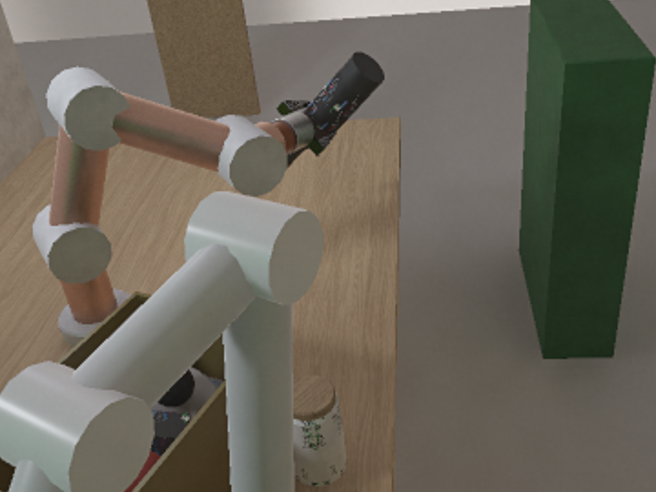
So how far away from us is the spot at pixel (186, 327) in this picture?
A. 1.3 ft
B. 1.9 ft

B

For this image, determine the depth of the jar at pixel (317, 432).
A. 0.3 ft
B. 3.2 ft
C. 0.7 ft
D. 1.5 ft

B

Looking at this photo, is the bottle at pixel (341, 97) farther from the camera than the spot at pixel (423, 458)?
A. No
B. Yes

A

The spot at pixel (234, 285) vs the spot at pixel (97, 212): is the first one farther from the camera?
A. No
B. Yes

A

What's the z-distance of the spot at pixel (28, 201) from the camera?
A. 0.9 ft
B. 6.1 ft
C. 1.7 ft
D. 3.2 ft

B

